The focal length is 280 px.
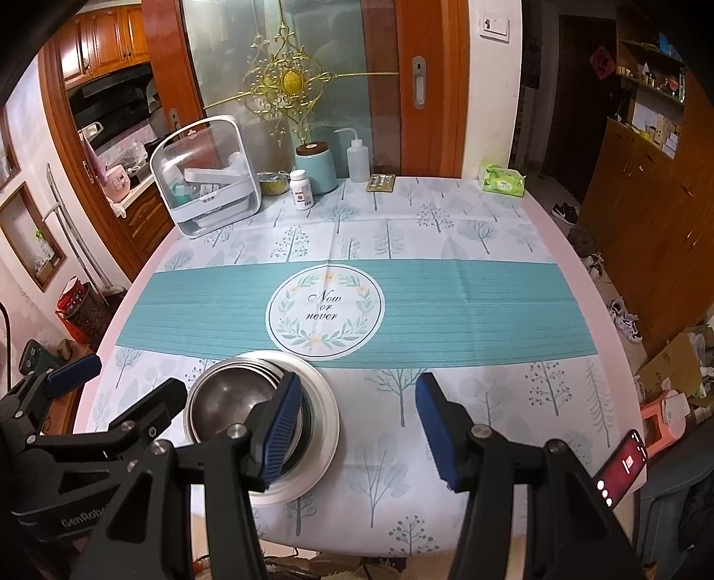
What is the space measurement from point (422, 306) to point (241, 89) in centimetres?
81.0

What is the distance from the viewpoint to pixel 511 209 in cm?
62.5

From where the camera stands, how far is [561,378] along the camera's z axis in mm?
331

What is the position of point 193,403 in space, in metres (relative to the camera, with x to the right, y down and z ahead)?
(-0.184, 0.109, 0.252)

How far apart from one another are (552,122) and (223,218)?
361.5 cm

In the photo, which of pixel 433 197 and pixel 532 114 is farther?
pixel 532 114

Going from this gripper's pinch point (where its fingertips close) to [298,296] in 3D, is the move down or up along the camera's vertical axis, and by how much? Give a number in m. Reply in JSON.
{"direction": "up", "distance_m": 0.056}

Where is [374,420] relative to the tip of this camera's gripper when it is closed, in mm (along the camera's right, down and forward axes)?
(20, 113, 206)

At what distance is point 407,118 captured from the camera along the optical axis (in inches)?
25.05

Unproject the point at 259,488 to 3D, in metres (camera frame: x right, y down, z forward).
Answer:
(-0.032, 0.059, 0.069)

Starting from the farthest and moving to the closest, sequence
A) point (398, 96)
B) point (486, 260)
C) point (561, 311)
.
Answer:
point (398, 96)
point (486, 260)
point (561, 311)

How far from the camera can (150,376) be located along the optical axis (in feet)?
1.274

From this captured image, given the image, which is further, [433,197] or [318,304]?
[433,197]

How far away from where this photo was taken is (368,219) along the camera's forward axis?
614mm

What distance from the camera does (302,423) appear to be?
0.283 metres

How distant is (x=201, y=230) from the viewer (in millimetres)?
644

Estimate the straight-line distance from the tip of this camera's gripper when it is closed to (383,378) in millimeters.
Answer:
254

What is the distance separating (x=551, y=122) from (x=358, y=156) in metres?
3.229

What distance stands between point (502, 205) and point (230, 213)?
0.744 m

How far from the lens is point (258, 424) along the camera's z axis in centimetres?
9.2

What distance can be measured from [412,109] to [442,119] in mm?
91

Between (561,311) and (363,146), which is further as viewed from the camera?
(363,146)

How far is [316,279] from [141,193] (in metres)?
1.496

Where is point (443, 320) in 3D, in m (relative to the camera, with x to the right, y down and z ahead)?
(0.138, 0.022, 0.424)

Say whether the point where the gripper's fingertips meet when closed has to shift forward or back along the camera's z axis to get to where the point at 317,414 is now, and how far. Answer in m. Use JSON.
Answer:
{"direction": "forward", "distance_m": 0.200}

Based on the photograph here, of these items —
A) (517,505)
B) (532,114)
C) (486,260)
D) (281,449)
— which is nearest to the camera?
(281,449)

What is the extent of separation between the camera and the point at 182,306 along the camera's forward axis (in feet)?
1.607
